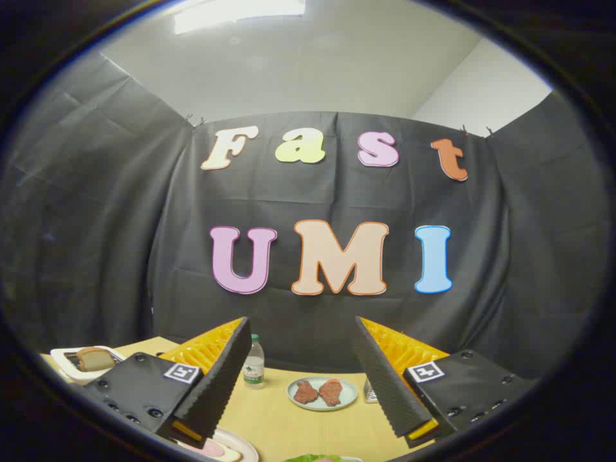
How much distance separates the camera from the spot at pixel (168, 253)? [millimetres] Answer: 794
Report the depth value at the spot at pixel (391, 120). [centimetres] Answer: 83.3
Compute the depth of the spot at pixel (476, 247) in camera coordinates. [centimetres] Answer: 66.2
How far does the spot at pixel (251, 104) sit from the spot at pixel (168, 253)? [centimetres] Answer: 153.8
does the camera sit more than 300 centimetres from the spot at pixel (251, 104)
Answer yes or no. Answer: No
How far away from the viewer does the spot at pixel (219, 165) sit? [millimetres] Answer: 874
